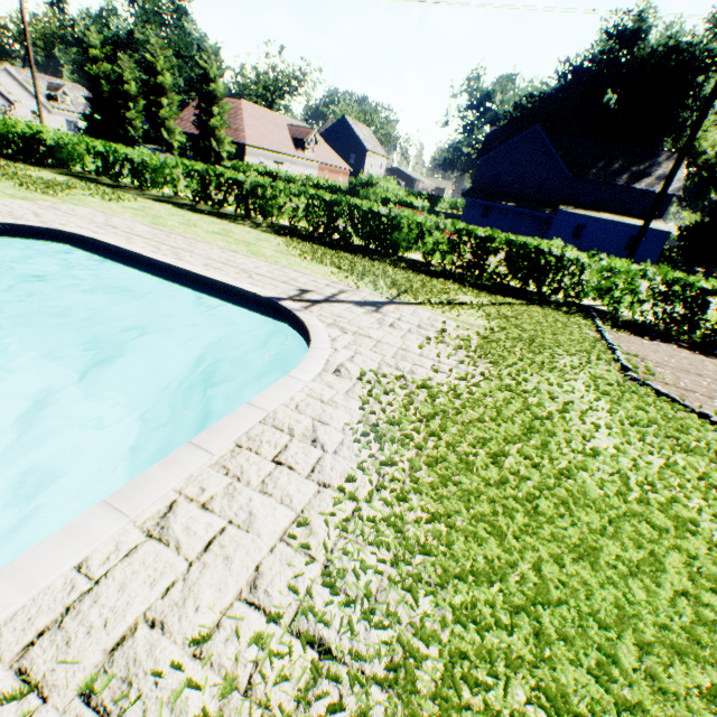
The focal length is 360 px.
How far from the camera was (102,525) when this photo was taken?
8.42 feet

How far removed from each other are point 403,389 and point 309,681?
3527mm

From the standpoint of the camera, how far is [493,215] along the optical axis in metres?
44.0

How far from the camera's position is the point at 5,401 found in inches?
294

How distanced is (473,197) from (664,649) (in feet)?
143

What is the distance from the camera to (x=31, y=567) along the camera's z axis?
88.7 inches

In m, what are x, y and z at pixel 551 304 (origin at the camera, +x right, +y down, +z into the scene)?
(6.50, -1.83, 12.05)

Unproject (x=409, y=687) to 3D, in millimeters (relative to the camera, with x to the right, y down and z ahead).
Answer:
(292, 1886, 2057)

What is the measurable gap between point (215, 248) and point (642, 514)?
10.9 m

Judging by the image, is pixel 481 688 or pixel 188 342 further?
pixel 188 342

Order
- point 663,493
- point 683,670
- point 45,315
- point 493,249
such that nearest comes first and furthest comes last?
1. point 683,670
2. point 663,493
3. point 45,315
4. point 493,249

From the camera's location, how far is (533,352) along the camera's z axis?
24.3ft

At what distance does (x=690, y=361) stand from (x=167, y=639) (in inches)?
474

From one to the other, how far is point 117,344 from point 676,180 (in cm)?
5180

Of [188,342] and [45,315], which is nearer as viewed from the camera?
[188,342]

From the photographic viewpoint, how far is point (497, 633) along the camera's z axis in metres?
2.39

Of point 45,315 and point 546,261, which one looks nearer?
point 45,315

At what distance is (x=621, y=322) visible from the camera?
11539mm

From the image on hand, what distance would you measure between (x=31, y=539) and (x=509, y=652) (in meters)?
6.29

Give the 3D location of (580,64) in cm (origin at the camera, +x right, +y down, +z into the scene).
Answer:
(3154, -4171, 5084)

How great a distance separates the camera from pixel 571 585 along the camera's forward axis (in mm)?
2799

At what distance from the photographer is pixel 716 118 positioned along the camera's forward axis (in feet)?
138

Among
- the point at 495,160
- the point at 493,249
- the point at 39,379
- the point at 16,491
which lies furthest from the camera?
the point at 495,160
